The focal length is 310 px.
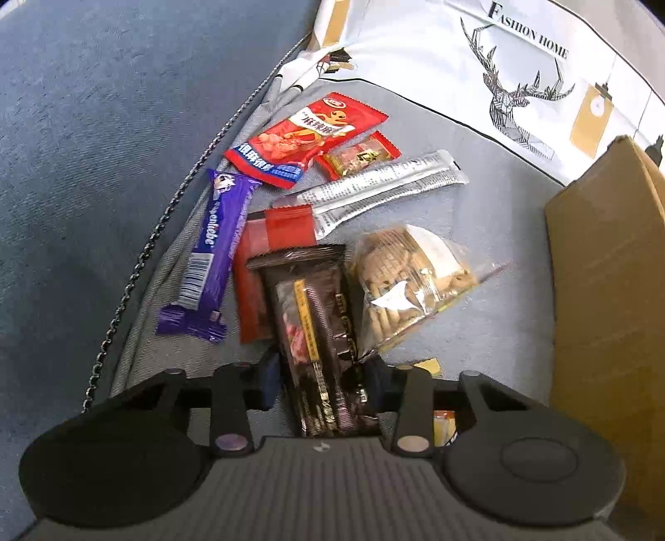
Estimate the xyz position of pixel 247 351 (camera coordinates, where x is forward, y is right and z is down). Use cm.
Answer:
(16.5, -4.2, 4.0)

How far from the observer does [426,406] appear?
0.073 meters

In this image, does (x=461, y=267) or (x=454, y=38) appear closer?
(x=461, y=267)

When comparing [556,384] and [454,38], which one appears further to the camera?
[454,38]

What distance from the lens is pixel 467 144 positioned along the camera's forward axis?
268 millimetres

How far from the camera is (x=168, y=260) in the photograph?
169 millimetres

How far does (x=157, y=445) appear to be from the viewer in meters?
0.054

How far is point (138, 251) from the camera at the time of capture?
5.52 inches

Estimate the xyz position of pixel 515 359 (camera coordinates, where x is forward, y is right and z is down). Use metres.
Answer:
(0.191, 0.142, 0.060)

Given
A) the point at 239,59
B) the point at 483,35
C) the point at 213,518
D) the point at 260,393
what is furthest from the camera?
the point at 483,35

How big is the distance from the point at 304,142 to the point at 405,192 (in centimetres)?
8.8

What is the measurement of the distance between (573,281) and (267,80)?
0.312m

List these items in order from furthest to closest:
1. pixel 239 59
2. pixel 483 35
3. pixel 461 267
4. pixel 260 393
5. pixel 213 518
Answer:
pixel 483 35 → pixel 239 59 → pixel 461 267 → pixel 260 393 → pixel 213 518

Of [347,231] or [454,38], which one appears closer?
[347,231]

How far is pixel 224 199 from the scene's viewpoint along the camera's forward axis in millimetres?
173

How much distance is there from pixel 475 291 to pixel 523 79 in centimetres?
35.0

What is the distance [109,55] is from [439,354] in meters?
0.236

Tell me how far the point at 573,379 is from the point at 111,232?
0.301 m

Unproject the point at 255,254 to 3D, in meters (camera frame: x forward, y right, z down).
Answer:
(0.178, -0.040, -0.014)

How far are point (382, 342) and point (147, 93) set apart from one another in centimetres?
15.3

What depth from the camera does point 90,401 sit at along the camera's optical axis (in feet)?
0.371

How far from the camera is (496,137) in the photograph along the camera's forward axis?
284 millimetres

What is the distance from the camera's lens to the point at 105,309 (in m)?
0.120
